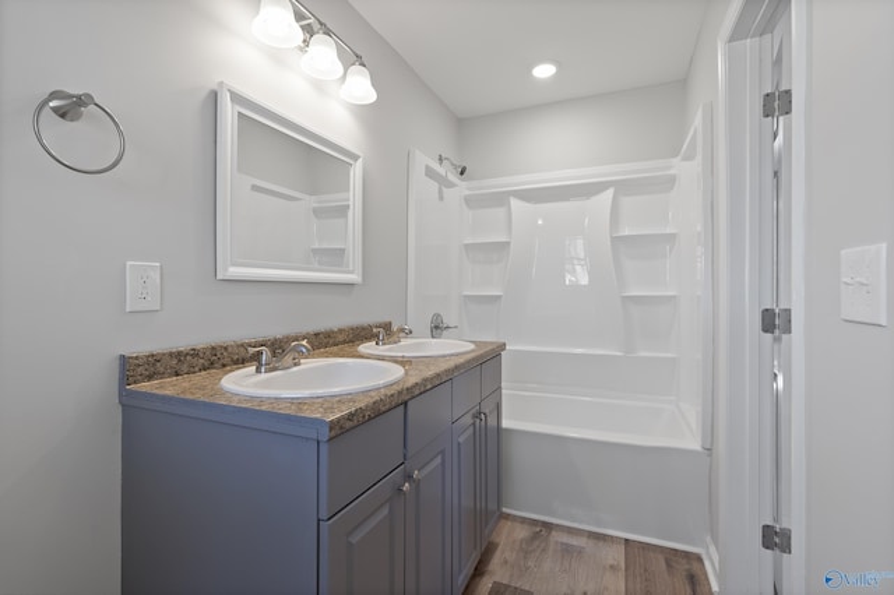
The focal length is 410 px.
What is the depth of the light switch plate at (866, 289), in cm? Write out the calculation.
Edge pixels: (864, 245), (864, 324)
Real size ≈ 12.1 cm
Size in pixels = 324 - 245 = 79 px
Distance from the camera = focal length × real size / size in pixels = 410 × 12.1 / 79 = 62.8 cm
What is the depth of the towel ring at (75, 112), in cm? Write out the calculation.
Edge pixels: (33, 132), (124, 132)
Real size ≈ 20.1 cm
Size in pixels = 124 - 33 = 91 px
Distance from the camera = focal length × real size / size in pixels = 410 × 20.1 / 91 = 90.6 cm
